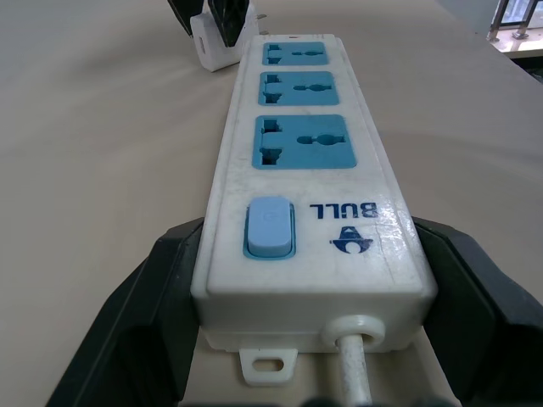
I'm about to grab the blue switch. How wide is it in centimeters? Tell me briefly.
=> 1.1 centimeters
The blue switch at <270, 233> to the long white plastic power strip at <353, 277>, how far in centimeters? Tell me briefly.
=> Roughly 2.2 centimeters in a straight line.
